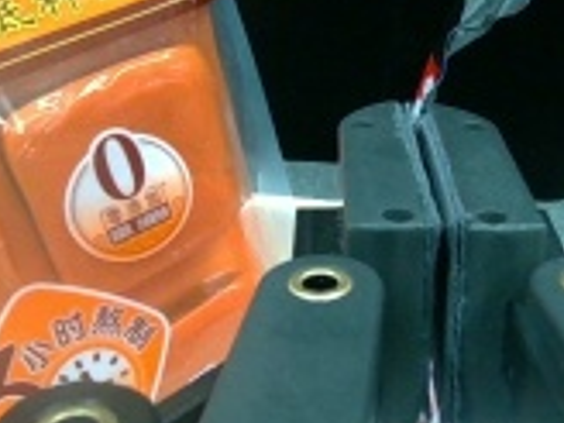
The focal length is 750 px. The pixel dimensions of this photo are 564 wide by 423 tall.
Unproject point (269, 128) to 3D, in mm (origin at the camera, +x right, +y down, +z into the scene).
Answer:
(-3, -27, 243)

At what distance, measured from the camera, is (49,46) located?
188 mm

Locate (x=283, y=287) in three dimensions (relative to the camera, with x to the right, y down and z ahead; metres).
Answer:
(0.000, 0.008, 0.078)

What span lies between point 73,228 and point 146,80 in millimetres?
43

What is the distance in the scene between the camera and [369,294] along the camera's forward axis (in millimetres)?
76

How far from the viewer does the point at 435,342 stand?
0.09m

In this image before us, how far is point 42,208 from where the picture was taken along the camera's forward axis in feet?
0.64

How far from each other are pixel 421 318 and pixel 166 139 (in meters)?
0.13

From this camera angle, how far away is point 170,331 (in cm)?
22.4

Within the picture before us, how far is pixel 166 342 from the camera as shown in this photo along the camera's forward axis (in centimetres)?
22.3

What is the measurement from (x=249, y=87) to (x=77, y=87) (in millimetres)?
57

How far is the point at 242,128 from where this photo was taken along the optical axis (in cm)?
22.8

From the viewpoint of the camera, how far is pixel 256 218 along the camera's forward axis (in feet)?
0.78

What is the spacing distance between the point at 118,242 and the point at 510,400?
0.14 meters

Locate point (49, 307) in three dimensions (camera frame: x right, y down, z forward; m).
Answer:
(-0.059, 0.025, 0.201)

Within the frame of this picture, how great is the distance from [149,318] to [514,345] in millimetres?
152

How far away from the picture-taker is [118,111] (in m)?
0.20
